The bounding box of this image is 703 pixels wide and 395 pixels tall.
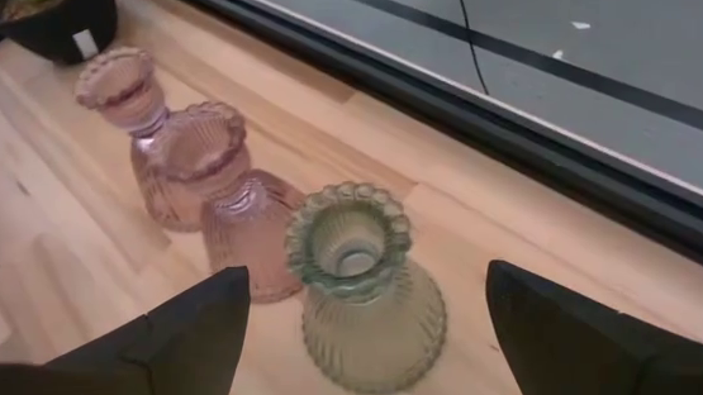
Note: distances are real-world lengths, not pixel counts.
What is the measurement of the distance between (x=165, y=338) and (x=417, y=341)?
13.7 cm

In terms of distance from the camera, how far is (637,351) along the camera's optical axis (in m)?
0.063

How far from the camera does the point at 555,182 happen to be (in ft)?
0.730

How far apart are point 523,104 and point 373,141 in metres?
1.257

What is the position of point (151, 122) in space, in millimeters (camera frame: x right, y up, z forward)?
(-102, 38, 204)

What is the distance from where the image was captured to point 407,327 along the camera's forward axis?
6.93 inches

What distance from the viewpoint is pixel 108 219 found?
0.257 meters

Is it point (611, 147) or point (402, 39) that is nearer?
point (611, 147)

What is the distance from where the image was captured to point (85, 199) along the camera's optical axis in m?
0.269

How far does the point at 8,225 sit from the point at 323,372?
0.241 metres

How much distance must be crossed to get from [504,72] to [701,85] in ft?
1.873

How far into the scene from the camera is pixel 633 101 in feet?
4.292

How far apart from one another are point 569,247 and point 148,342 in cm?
20.1

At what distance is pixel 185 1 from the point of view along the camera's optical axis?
38.1cm

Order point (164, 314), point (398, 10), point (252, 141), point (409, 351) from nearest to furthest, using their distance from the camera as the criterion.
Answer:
point (164, 314)
point (409, 351)
point (252, 141)
point (398, 10)

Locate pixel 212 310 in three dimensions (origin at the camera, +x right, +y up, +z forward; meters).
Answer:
(-0.027, -0.022, 0.077)

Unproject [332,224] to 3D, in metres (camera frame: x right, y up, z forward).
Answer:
(-0.007, -0.010, 0.143)

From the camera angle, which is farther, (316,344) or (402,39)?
(402,39)

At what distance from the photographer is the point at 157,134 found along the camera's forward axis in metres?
0.162

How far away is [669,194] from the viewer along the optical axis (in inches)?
7.81

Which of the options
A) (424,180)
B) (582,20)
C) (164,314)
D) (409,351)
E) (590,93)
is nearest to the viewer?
(164,314)

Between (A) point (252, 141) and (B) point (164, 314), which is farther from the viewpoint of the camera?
(A) point (252, 141)

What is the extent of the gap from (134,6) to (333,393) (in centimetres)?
40.0
